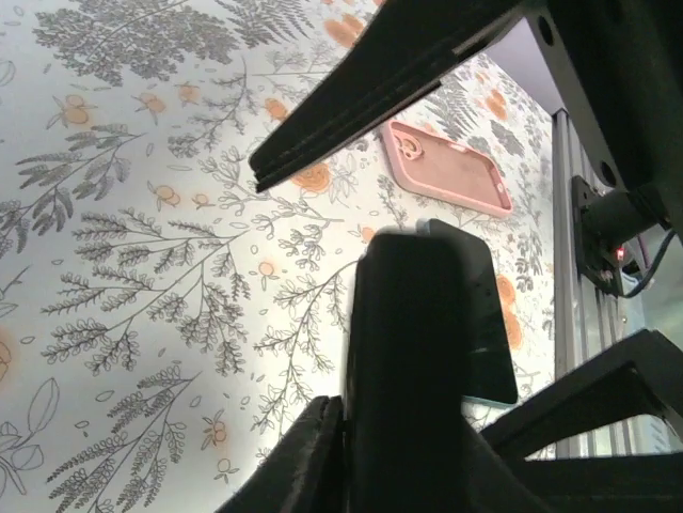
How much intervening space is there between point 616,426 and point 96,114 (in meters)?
0.452

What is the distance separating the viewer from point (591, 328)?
1.467 ft

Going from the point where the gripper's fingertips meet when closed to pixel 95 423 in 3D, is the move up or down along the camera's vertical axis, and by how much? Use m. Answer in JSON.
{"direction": "down", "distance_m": 0.032}

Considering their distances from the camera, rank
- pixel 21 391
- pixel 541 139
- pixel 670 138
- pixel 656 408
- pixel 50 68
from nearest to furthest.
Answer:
pixel 670 138, pixel 656 408, pixel 21 391, pixel 50 68, pixel 541 139

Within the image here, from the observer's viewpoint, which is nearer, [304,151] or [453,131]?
[304,151]

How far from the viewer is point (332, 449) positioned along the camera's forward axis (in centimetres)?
7.4

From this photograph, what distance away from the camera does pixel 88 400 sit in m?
0.193

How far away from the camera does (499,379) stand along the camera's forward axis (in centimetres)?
32.4

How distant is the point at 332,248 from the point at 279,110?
0.398ft

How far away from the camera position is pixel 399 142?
427 mm

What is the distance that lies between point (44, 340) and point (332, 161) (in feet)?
0.741

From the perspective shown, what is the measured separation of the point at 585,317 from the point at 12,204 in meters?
0.467

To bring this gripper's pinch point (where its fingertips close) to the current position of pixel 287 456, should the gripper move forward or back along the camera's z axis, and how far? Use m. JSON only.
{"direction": "back", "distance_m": 0.027}

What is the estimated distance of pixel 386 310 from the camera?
68mm

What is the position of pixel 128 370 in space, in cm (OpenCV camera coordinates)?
(-9.2, 4.9, 20.7)

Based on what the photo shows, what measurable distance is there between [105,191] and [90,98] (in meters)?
0.064

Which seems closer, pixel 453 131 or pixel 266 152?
pixel 266 152

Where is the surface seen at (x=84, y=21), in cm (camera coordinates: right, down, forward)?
(-15.8, -14.5, 29.4)

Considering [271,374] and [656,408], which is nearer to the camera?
[656,408]

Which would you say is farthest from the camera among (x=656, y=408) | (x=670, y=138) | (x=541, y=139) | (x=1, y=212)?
(x=541, y=139)

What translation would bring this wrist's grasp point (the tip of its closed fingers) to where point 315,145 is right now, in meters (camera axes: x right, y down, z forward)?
(-0.014, -0.056, -0.003)

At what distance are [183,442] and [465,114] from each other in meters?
0.475

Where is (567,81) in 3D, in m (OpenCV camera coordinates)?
(0.055, -0.042, 0.107)

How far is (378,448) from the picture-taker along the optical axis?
0.203 ft

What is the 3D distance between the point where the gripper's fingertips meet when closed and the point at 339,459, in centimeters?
1.9

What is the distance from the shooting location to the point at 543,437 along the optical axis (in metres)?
0.127

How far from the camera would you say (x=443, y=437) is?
63mm
